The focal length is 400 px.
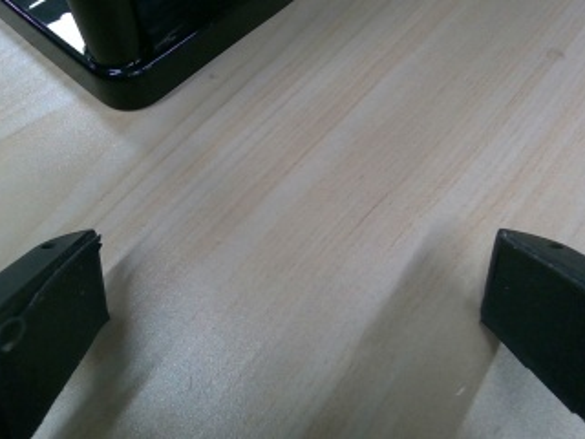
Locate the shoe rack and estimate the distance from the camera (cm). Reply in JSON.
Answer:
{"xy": [132, 63], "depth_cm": 11.1}

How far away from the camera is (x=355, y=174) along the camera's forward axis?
0.118 metres

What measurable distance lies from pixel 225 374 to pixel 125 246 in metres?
0.042

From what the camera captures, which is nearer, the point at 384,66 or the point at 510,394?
the point at 510,394

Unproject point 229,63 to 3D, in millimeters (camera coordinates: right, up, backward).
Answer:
(-22, 53, -133)

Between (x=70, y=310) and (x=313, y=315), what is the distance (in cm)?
5.5

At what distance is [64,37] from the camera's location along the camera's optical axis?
0.379 feet

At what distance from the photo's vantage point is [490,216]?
0.115m

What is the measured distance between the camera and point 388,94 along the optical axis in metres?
0.133

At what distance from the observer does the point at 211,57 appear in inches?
5.19

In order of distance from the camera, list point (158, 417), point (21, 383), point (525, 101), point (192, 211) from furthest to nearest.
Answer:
point (525, 101), point (192, 211), point (158, 417), point (21, 383)

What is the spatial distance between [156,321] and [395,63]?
0.114 meters

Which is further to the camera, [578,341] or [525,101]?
[525,101]

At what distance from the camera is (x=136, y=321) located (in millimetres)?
94

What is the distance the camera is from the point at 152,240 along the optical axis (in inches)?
4.06

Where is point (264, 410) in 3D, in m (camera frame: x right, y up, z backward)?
(-0.007, -0.043, -0.088)

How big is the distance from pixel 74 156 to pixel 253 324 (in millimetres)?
73

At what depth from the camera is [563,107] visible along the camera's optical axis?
13.6cm
